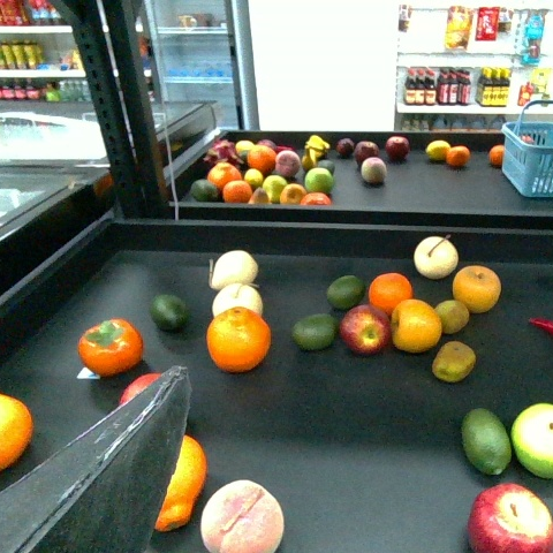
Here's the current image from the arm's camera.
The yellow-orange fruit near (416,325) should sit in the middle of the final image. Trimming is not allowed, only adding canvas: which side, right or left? right
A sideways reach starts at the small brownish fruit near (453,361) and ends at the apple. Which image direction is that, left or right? left
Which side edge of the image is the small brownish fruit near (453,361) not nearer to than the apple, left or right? left
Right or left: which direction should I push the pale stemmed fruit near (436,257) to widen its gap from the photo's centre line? right
